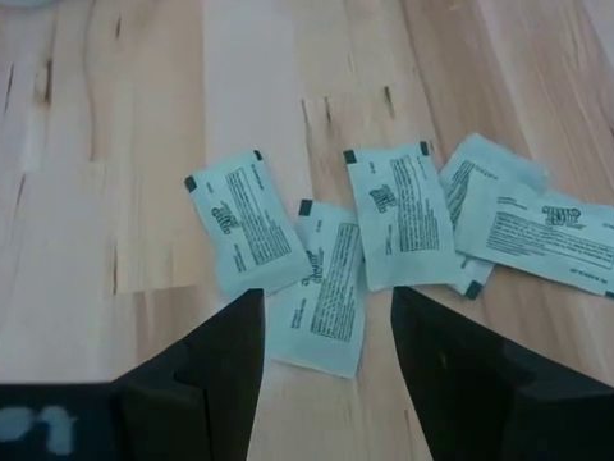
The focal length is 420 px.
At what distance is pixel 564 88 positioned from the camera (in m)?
0.174

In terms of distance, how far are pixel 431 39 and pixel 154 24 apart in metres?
0.135

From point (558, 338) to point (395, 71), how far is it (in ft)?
0.404

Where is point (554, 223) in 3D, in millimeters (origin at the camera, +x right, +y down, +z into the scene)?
(88, -2, 149)

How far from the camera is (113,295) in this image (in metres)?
0.157

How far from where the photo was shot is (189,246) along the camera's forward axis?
0.162m

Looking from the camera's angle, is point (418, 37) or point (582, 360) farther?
point (418, 37)

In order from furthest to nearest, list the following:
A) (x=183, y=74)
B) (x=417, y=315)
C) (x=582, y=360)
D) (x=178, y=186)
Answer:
(x=183, y=74), (x=178, y=186), (x=582, y=360), (x=417, y=315)

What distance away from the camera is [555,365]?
0.217ft

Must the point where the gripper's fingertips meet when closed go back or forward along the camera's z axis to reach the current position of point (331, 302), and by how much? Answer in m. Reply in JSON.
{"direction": "forward", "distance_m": 0.038}

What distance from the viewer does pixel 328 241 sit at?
15.6 centimetres

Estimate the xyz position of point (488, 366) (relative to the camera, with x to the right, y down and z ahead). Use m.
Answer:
(0.028, 0.021, 0.065)

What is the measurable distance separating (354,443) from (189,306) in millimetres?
74

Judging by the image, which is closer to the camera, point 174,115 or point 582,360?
point 582,360

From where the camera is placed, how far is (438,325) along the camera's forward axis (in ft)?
0.268

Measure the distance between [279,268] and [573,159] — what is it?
121mm

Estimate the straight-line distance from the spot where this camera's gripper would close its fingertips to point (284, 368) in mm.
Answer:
45

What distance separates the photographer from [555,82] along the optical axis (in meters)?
0.175

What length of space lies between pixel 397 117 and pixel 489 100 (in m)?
0.039

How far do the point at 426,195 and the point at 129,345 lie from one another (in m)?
0.124

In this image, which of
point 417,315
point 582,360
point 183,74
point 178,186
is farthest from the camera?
point 183,74

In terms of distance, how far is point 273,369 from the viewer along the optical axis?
0.468 ft

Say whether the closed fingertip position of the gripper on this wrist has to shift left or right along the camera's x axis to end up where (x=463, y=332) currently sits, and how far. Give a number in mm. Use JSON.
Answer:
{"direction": "right", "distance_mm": 23}

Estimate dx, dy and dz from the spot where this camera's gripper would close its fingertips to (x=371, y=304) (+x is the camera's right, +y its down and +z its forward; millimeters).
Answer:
(16, 6, 38)

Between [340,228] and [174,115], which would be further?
[174,115]

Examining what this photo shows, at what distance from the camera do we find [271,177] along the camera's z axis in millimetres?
169

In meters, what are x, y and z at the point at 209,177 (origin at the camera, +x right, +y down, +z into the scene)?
(-0.041, -0.022, 0.171)
